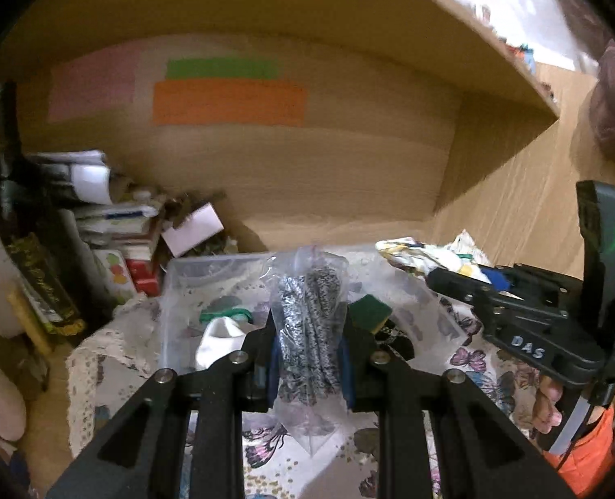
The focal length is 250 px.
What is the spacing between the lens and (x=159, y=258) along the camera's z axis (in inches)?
10.51

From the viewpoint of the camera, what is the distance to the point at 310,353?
8.9 cm

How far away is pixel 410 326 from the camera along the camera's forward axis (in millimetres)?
293

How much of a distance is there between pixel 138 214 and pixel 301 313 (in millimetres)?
210

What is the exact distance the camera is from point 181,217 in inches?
10.01

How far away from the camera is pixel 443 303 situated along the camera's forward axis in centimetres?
32.4

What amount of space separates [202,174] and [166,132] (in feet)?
0.26

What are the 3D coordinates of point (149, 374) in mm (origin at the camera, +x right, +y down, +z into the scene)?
(-146, 117, 177)

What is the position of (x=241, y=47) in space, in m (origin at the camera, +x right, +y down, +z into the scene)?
(-0.083, -0.251, 0.228)

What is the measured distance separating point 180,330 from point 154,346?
3.4 cm

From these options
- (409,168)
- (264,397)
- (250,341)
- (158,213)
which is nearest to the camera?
(264,397)

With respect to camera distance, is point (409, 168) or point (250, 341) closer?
point (250, 341)

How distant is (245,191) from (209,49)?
0.687 ft

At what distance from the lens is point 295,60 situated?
26.0 cm

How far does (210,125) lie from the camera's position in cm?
27.7

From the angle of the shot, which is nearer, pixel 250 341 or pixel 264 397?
pixel 264 397

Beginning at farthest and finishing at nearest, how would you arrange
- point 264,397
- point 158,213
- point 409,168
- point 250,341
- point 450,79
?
point 409,168, point 450,79, point 158,213, point 250,341, point 264,397

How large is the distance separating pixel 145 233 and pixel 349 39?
1.065 feet

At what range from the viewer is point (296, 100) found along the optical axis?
295 mm

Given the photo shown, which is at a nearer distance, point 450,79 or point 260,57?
point 260,57

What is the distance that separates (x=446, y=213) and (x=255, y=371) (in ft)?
1.66

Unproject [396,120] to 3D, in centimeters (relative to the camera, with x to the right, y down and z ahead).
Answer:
(14.7, -21.3, 35.6)

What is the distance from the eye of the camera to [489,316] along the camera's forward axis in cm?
10.8
